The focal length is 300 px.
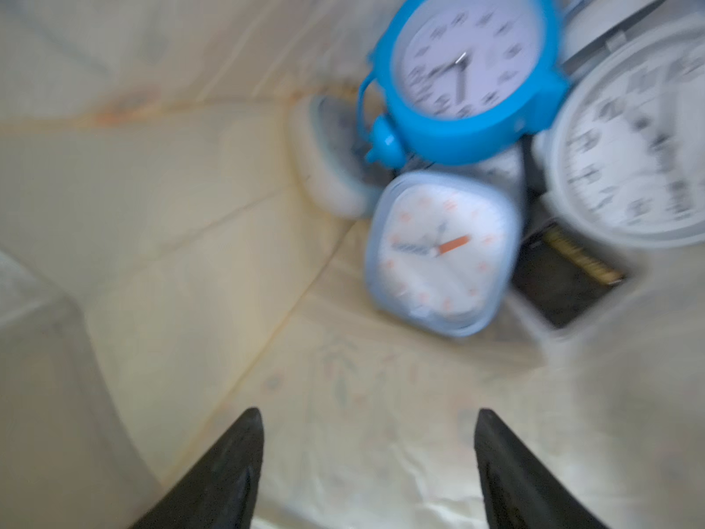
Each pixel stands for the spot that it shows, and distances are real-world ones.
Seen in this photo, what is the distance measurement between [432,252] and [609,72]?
0.128 m

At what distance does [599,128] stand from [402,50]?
4.85 inches

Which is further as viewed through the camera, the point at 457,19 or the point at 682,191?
the point at 457,19

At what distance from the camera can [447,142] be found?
0.573 feet

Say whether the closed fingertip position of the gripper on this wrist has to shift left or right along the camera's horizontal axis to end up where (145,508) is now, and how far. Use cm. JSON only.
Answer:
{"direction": "left", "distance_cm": 14.3}

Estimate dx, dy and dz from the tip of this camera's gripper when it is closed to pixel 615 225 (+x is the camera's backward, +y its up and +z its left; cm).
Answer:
(-5.6, 6.9, -13.7)

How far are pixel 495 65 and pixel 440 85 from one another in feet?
0.105

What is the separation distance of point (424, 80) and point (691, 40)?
0.407 ft

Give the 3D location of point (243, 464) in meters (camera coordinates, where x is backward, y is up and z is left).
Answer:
(-0.084, -0.051, 0.030)

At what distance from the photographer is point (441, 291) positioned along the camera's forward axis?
0.679 feet

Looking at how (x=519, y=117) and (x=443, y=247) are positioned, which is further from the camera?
(x=443, y=247)

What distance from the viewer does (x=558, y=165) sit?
0.527 feet

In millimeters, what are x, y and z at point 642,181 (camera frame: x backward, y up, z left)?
(-143, 40, -150)

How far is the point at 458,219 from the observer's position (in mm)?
187

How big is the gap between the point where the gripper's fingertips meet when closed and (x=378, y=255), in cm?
14.3

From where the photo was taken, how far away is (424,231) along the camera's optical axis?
0.666ft

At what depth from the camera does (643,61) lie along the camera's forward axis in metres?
0.133

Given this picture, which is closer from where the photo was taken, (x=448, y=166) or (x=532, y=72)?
(x=532, y=72)

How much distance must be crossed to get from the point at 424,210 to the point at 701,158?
13.4 cm

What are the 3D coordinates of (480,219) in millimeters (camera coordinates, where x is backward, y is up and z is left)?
(-179, 26, -80)

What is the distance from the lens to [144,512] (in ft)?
0.676

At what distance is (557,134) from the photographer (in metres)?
0.159

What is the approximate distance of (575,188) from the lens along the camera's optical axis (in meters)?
0.159

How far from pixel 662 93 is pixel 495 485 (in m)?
0.181
